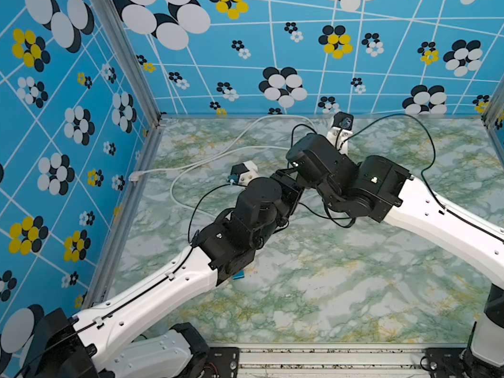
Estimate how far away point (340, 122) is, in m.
0.618
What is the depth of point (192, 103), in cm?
123.5
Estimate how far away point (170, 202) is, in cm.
100.3
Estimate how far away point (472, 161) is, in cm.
110.2
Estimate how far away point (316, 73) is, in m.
1.144
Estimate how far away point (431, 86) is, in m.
1.180
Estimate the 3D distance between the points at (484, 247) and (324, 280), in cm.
51.5
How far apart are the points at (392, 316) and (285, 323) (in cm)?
25.3
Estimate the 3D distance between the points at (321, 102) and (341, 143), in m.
0.639
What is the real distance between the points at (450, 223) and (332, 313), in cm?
49.1
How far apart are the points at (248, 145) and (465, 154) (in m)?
0.700
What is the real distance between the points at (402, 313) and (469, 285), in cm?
18.5
